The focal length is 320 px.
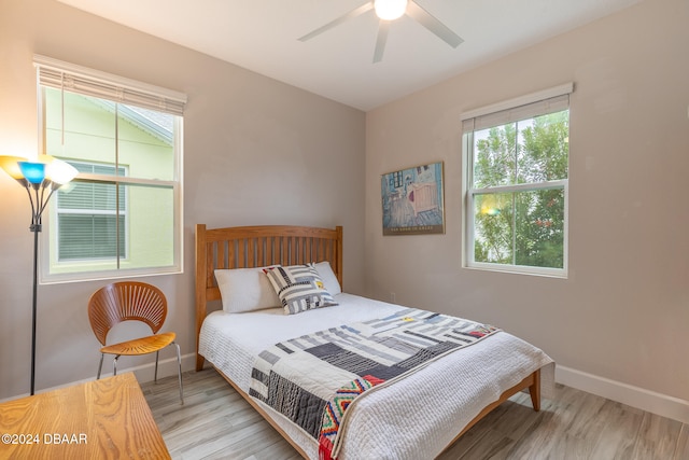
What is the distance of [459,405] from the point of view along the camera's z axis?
4.97ft

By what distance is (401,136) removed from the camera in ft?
11.8

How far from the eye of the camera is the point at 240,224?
9.71 feet

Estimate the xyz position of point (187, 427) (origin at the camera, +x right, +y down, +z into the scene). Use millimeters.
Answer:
(-947, 1191, 1917)

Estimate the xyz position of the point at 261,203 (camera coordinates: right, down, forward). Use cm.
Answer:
(-82, -26, 311)

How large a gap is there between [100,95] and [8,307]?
153cm

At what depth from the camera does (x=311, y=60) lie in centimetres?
283

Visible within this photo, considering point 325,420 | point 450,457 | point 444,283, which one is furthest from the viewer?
point 444,283

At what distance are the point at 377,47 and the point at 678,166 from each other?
2.02 metres

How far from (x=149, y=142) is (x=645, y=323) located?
3867 millimetres

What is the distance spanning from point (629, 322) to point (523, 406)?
928 mm

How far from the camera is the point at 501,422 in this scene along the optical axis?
6.46 feet

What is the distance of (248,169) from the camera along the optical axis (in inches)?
118

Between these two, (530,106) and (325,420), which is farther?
(530,106)

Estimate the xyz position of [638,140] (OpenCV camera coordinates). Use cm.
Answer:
(198, -60, 213)

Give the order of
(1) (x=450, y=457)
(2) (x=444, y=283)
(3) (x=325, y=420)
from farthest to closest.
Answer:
(2) (x=444, y=283), (1) (x=450, y=457), (3) (x=325, y=420)

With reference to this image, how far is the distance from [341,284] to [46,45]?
304 centimetres

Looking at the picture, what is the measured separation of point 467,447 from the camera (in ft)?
5.73

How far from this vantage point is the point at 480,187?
3.01m

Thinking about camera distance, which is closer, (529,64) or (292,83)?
(529,64)

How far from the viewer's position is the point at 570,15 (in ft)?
7.27

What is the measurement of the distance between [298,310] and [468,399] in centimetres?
142
